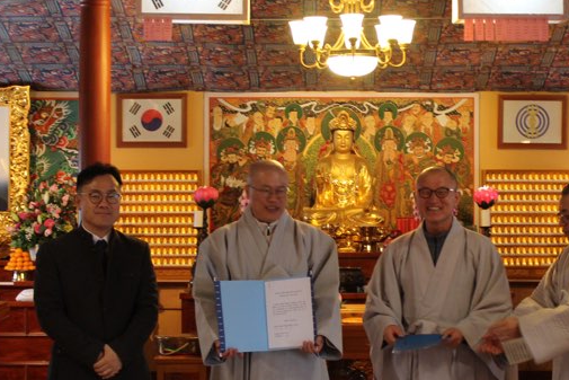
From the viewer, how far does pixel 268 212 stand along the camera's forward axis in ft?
13.1

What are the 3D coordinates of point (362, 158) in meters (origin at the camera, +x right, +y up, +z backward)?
(0.77, 0.31, -10.49)

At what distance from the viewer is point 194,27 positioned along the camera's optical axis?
31.9ft

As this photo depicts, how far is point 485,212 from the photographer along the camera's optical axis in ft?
32.4

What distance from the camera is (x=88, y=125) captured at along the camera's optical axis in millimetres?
7545

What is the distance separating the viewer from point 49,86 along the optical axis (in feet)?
34.7

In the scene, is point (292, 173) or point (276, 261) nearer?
point (276, 261)

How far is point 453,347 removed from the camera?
3998 mm

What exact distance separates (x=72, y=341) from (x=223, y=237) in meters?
0.71

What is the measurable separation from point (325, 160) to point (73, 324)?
6.82 meters

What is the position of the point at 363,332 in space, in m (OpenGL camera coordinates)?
(0.43, -0.77, -5.71)

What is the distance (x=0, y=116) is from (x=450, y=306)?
24.3 feet

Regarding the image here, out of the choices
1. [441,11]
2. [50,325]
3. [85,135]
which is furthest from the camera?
[441,11]

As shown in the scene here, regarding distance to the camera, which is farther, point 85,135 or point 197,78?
point 197,78

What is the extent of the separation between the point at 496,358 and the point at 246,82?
684cm

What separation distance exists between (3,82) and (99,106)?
334cm

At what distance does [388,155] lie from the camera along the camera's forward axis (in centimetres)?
1055

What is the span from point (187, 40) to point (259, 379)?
6306 millimetres

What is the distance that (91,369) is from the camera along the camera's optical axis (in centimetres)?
378

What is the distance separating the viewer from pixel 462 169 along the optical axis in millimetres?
10443

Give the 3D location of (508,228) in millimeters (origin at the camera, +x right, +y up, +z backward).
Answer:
(2219, -379, -10382)

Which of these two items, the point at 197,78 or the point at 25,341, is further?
the point at 197,78

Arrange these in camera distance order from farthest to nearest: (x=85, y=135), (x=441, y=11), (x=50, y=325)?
1. (x=441, y=11)
2. (x=85, y=135)
3. (x=50, y=325)
